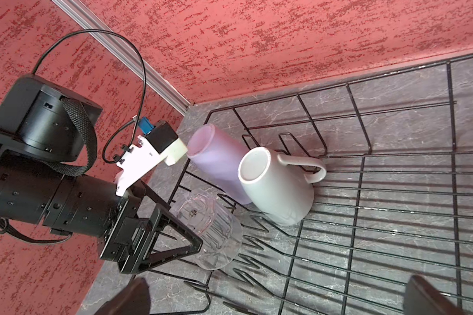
- range to the mug seen at (276, 183) from gripper tips: 9.5in
- distance, fingertips to the lilac tumbler seen at (216, 152): 12.2in
